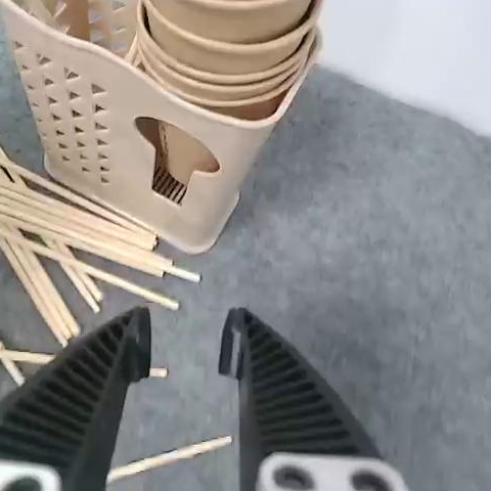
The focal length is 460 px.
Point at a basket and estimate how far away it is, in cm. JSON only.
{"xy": [93, 102], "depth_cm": 23.7}
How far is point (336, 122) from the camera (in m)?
0.40
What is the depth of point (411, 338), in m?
0.34
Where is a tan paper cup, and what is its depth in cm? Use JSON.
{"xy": [230, 20], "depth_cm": 16.3}
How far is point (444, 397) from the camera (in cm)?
32.2
